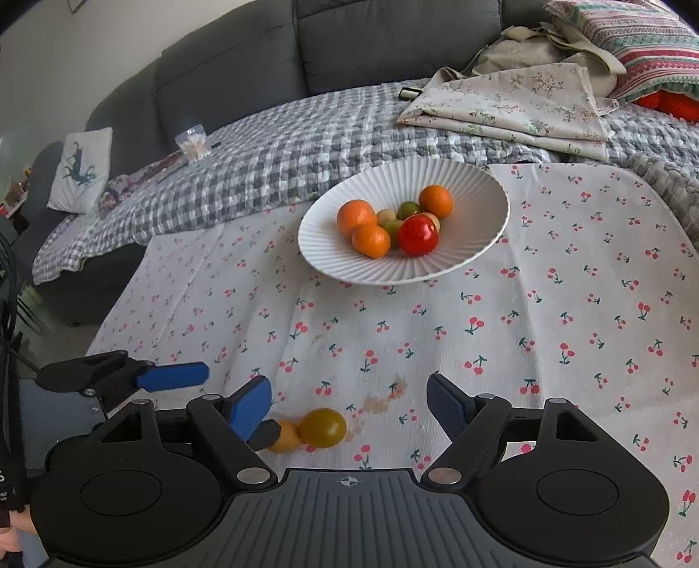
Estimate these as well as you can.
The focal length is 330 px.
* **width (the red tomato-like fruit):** 4 centimetres
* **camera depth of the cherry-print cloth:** 22 centimetres
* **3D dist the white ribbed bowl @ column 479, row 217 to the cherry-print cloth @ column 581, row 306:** 13 centimetres
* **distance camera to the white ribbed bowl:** 29 centimetres
